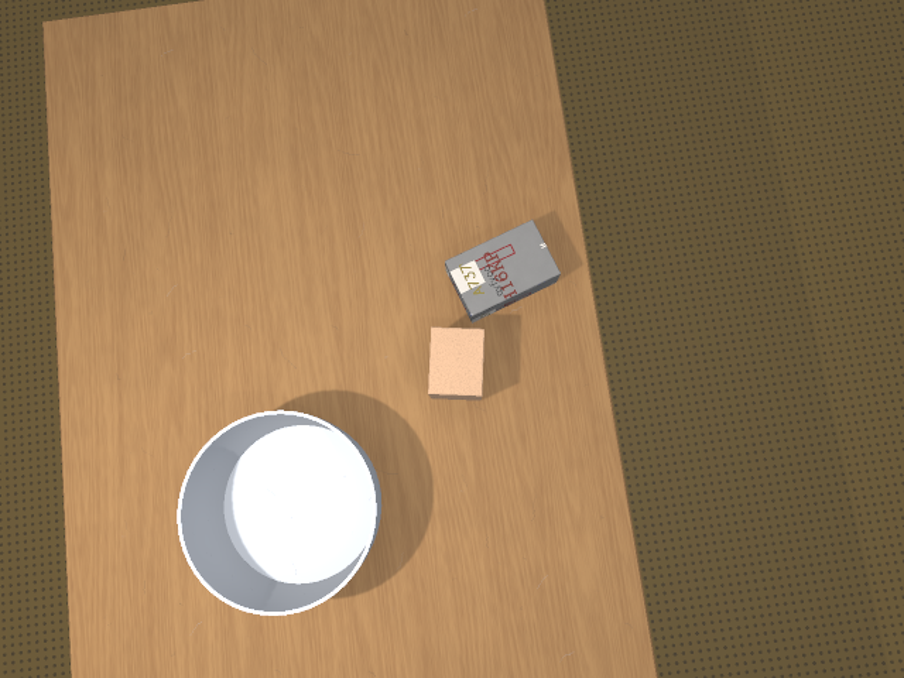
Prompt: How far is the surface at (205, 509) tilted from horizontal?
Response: About 85 deg

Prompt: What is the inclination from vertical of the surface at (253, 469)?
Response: About 90 deg

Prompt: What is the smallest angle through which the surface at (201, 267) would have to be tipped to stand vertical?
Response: About 90 deg

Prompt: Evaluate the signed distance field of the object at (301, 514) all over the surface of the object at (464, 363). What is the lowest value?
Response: About 8.0 centimeters

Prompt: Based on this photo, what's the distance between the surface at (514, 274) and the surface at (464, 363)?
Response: About 10.7 centimeters

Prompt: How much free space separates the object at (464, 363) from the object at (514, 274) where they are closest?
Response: About 1.6 centimeters

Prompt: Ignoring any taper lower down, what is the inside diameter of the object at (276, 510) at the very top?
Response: About 16.9 centimeters

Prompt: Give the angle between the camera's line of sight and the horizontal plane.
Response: About 81 deg

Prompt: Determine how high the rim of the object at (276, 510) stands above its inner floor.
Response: About 9.1 centimeters

